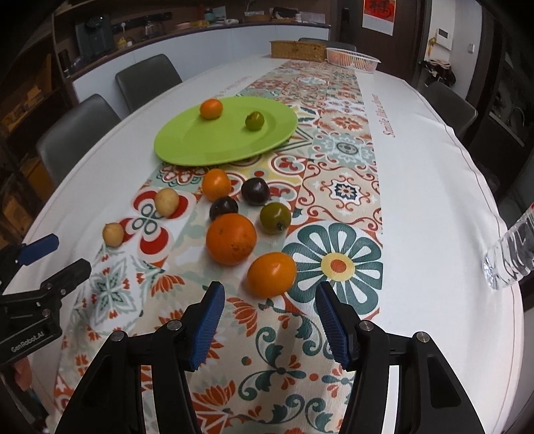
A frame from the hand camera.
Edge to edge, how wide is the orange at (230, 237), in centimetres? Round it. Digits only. 4
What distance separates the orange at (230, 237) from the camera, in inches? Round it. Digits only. 6
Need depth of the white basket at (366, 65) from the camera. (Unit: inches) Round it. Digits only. 25
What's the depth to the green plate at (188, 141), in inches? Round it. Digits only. 11
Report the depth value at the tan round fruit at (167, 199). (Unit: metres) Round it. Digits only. 0.19
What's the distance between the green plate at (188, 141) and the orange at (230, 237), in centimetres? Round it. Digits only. 21
